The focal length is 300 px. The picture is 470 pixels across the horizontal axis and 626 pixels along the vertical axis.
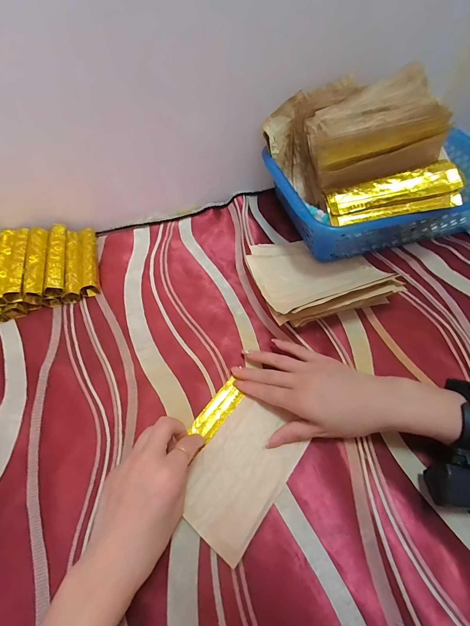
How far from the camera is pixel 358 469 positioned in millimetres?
283

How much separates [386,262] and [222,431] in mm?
329

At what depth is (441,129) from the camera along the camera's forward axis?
34.2 cm

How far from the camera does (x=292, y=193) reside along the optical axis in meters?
0.39

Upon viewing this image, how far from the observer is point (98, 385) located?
35.4 cm

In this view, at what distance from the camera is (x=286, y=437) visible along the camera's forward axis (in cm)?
29.9

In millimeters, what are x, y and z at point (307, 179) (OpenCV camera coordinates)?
(113, -208, 459)

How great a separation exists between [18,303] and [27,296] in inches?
0.90

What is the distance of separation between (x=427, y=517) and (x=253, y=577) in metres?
0.16

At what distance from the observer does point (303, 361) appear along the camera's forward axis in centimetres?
32.3

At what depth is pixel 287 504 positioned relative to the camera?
277 millimetres

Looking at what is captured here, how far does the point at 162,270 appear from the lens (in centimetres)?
45.4

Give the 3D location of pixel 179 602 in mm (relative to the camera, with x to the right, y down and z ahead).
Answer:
(-45, 236, 240)

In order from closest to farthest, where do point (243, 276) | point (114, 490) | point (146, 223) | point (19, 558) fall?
point (114, 490)
point (19, 558)
point (243, 276)
point (146, 223)

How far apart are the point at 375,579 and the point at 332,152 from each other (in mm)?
441

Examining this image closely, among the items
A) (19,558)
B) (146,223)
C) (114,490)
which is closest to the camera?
(114,490)

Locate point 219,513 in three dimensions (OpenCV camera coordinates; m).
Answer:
(-0.015, 0.184, 0.271)

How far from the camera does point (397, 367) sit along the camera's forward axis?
1.122ft

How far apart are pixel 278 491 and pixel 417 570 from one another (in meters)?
0.12

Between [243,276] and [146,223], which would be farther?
[146,223]

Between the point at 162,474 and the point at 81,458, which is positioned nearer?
the point at 162,474

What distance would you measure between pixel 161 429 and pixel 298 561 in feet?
0.54
